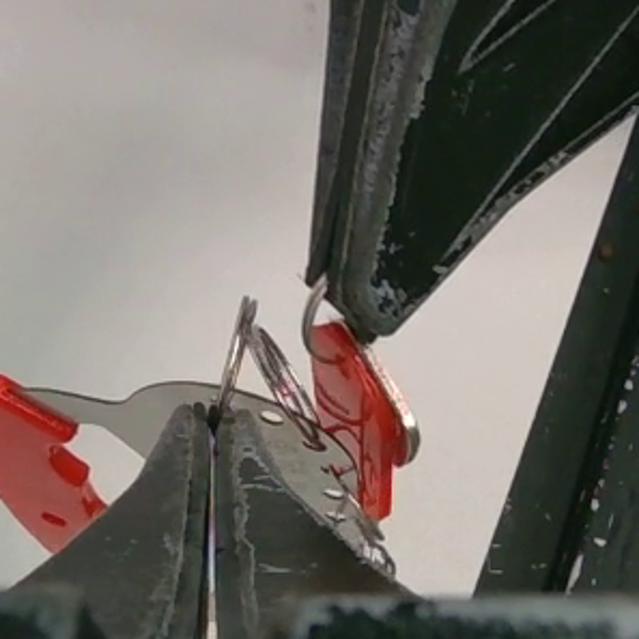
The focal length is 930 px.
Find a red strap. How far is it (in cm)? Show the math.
Position in the image: (362, 420)
Edge pixels: (328, 432), (390, 402)
Apparent size = √((390 - 328)² + (432 - 402)²) = 69 px
Physical size ≈ 1.2 cm
Depth = focal length · physical size / apparent size = 930 · 1.2 / 69 = 16.2 cm
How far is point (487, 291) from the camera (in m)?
0.48
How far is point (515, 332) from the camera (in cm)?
46.5
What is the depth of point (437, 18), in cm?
11.0
